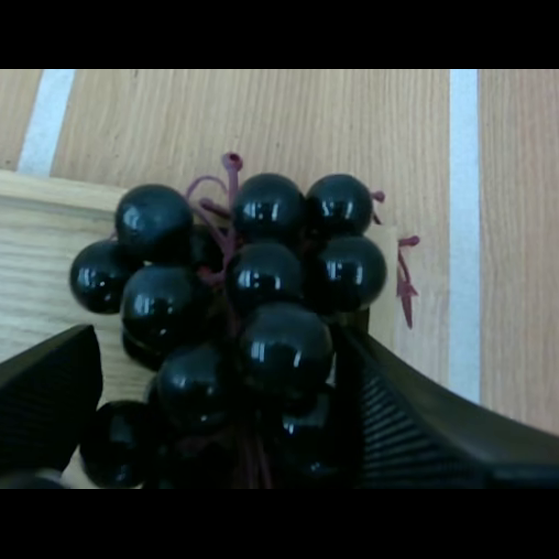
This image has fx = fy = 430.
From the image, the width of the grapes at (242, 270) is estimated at 2 cm.
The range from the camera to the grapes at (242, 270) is 10 cm.
